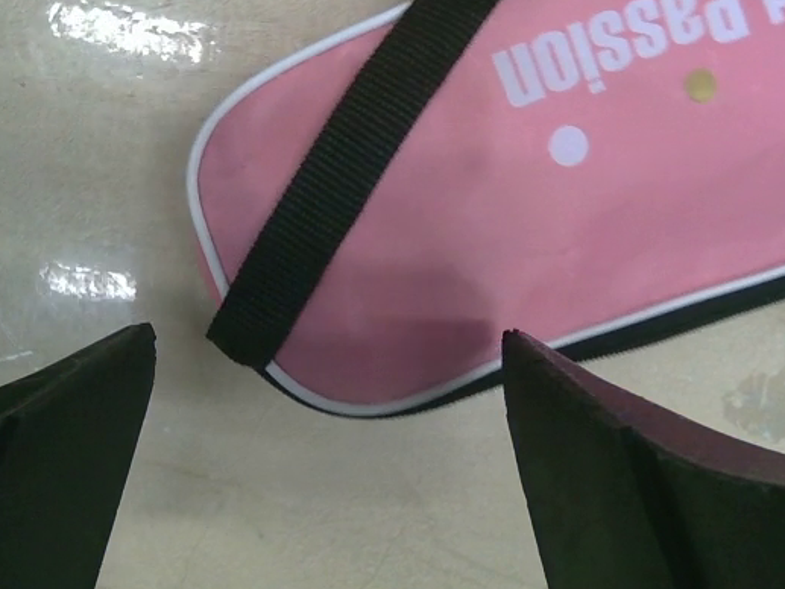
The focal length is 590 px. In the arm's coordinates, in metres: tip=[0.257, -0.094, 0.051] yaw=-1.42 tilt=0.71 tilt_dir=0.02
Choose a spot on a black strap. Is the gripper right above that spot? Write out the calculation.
Black strap: pixel (368, 128)
Spot straight below the gripper: (320, 317)
Gap right in the image ~ 0.012 m
Gap up in the image ~ 0.054 m
Image right, in the arm's axes = (cos(yaw), sin(yaw)) = (cos(-1.42), sin(-1.42)) = (0.150, -0.989)
Image up, in the arm's axes = (-sin(yaw), cos(yaw)) = (0.989, 0.150)
Move = gap right * image right + gap up * image up = 0.012 * (0.150, -0.989) + 0.054 * (0.989, 0.150) = (0.055, -0.004) m
New position = tip + move = (0.257, -0.094) + (0.055, -0.004) = (0.312, -0.098) m
Distance to move = sqrt(0.055**2 + (-0.004)**2) = 0.055 m
Lined up (within 0.02 m)? 0.055 >= 0.02, so no
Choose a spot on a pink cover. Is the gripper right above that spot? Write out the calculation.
Pink cover: pixel (570, 196)
Spot straight below the gripper: (320, 317)
Gap right in the image ~ 0.069 m
Gap up in the image ~ 0.036 m
Image right, in the arm's axes = (cos(yaw), sin(yaw)) = (cos(-1.42), sin(-1.42)) = (0.150, -0.989)
Image up, in the arm's axes = (-sin(yaw), cos(yaw)) = (0.989, 0.150)
Move = gap right * image right + gap up * image up = 0.069 * (0.150, -0.989) + 0.036 * (0.989, 0.150) = (0.046, -0.063) m
New position = tip + move = (0.257, -0.094) + (0.046, -0.063) = (0.303, -0.157) m
Distance to move = sqrt(0.046**2 + (-0.063)**2) = 0.078 m
Lined up (within 0.02 m)? 0.078 >= 0.02, so no
